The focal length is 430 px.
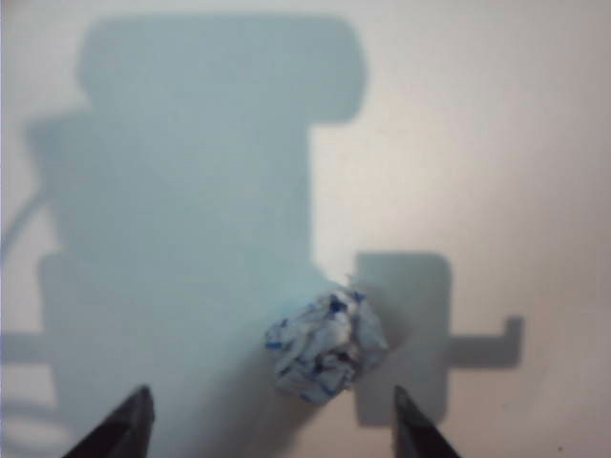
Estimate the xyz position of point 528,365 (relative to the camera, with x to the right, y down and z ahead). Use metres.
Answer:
(0.074, 0.047, 0.150)

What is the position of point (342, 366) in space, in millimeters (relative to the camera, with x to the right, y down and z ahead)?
(7, 34, 109)

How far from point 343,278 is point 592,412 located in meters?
0.102

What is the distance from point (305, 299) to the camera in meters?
0.147

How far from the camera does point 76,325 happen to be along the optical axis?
15.2 centimetres

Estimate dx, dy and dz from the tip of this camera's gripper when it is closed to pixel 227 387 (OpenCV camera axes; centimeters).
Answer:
(-2.2, 1.9, 6.1)

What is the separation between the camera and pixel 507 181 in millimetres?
136

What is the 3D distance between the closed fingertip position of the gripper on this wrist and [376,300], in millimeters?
62

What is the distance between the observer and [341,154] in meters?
0.136

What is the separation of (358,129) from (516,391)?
0.107m

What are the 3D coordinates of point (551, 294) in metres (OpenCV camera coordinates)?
(0.079, 0.021, 0.144)

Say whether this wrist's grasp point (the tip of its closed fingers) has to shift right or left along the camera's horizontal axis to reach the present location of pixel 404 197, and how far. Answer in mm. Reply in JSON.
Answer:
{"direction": "right", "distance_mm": 38}

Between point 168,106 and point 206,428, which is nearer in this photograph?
point 168,106

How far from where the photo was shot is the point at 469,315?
0.482ft

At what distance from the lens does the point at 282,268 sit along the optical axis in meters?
0.145

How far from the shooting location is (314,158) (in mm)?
136

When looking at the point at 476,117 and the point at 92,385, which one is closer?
the point at 476,117

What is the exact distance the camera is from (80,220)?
5.65 inches

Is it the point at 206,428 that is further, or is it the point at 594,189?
the point at 206,428

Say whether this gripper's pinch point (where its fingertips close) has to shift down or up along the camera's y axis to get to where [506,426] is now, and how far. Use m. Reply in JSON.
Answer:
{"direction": "down", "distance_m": 0.033}

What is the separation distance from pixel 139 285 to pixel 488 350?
0.121 meters

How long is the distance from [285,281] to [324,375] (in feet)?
0.141

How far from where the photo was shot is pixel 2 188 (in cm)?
14.2

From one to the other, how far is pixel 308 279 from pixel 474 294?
2.19 inches

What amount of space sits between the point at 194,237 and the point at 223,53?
2.29 inches
